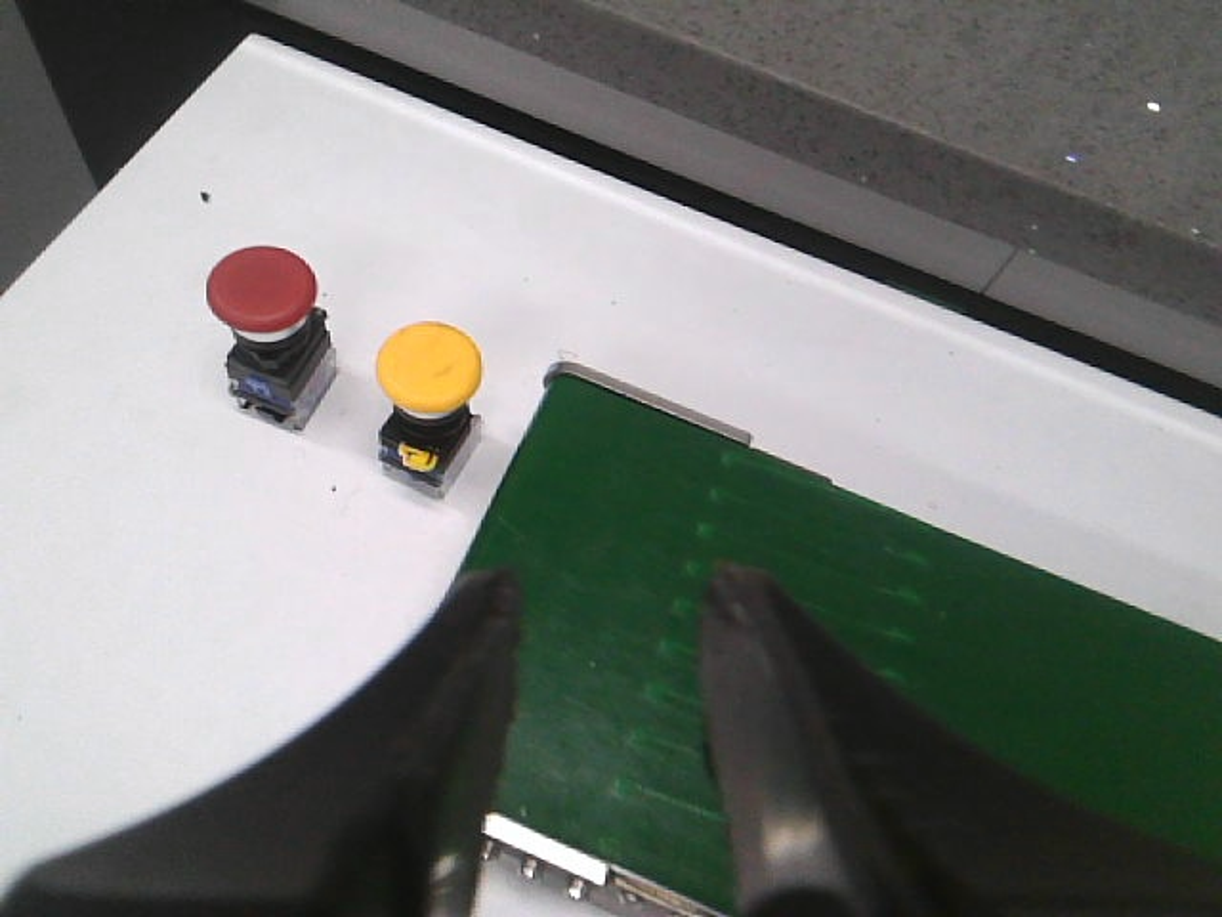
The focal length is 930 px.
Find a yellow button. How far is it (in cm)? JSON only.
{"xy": [430, 367], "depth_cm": 33.7}
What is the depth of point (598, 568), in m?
0.315
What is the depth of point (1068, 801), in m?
0.072
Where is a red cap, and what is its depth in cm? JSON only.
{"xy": [260, 287], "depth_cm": 34.1}
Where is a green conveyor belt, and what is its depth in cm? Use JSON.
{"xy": [621, 501], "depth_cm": 32.8}
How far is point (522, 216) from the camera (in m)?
0.472
